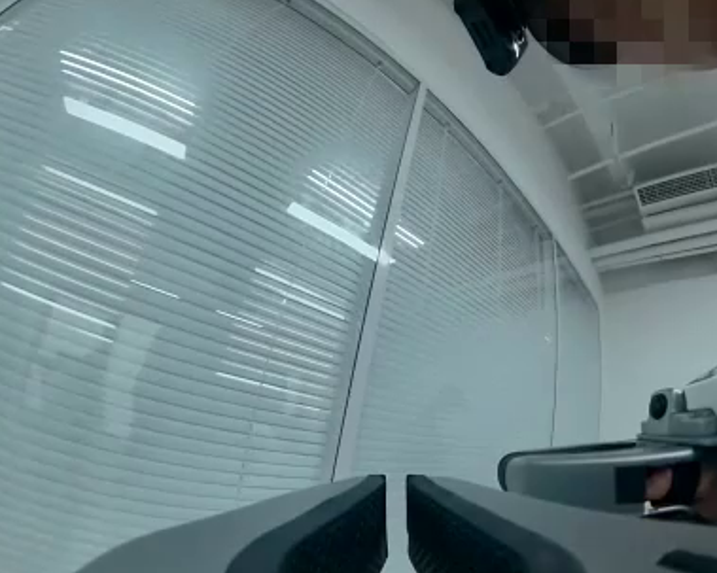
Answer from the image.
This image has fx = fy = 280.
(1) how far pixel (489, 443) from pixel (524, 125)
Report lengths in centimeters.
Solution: 182.1
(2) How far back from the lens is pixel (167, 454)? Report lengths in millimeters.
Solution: 338
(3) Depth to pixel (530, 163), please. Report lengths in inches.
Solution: 55.7
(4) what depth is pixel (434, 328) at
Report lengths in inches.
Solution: 27.6
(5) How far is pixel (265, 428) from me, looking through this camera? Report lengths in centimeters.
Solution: 43.2
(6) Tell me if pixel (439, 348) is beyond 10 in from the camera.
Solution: Yes
